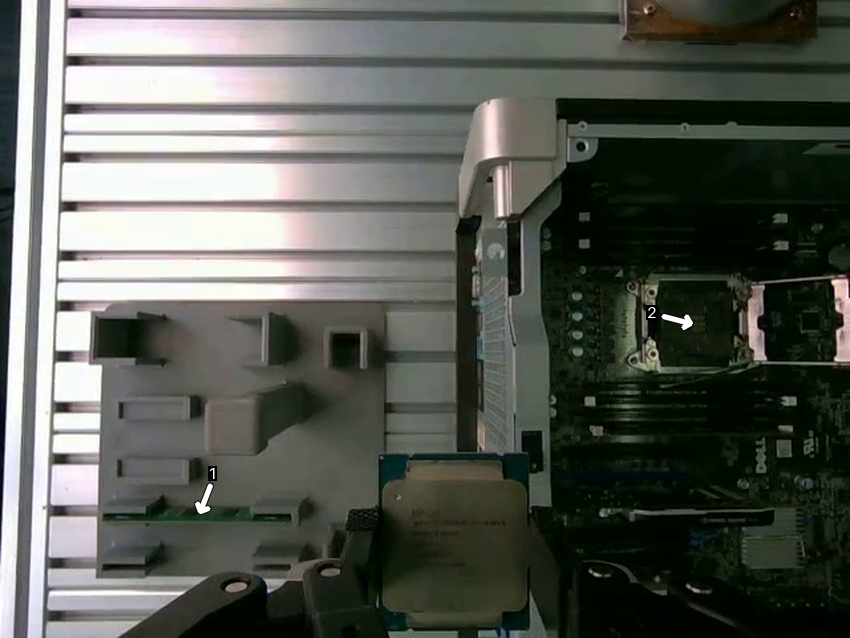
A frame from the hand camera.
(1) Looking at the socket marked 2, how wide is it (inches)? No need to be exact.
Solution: 2
